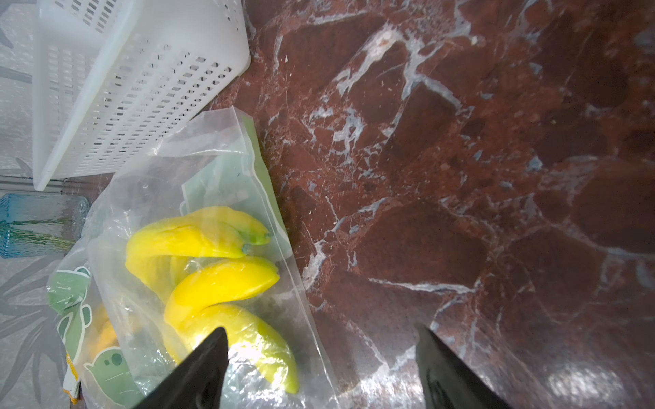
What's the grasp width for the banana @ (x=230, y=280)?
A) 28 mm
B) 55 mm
A
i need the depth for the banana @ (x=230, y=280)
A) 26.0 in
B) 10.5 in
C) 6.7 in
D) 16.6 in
C
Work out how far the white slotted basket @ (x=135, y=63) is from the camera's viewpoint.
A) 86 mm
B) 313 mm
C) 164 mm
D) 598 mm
C
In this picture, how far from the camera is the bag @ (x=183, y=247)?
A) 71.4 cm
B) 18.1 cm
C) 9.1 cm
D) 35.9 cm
B
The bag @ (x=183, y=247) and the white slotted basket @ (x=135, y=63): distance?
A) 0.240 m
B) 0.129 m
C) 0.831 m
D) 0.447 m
B
